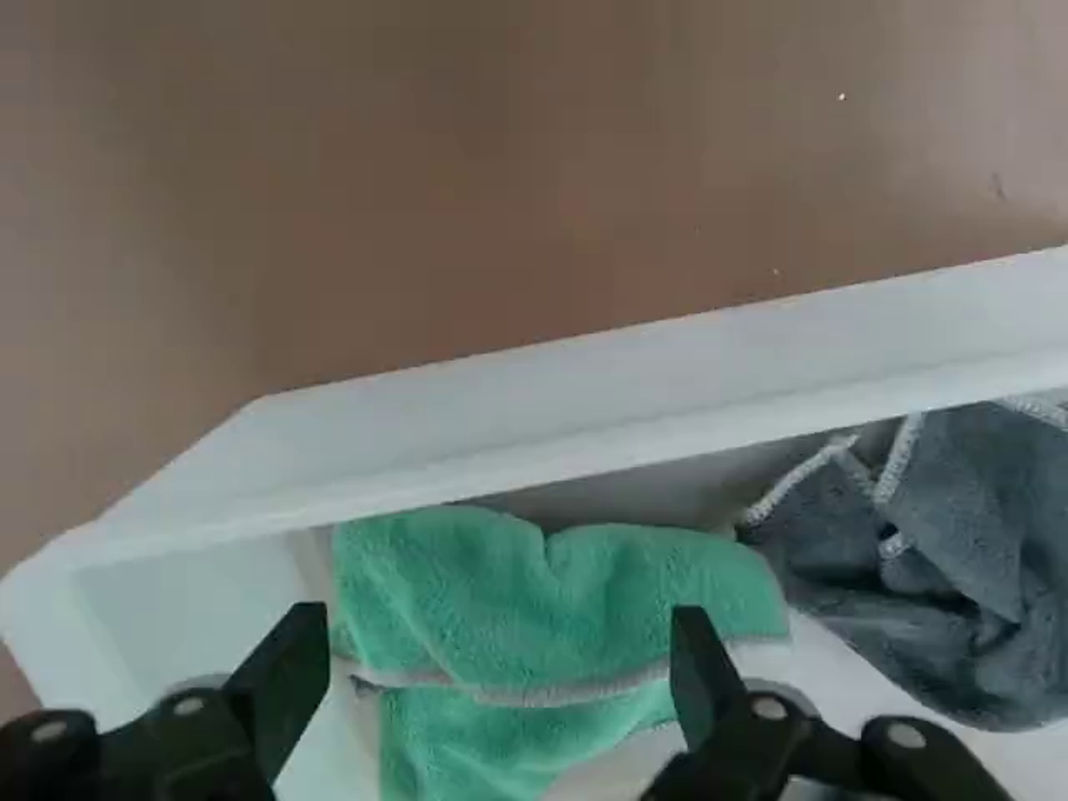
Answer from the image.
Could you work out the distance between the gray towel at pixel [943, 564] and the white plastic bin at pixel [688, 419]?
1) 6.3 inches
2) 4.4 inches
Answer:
1) 6.3 inches
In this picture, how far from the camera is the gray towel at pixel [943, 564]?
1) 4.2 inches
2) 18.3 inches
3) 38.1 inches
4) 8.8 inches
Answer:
4) 8.8 inches
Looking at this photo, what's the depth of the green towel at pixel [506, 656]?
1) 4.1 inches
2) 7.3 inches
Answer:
2) 7.3 inches
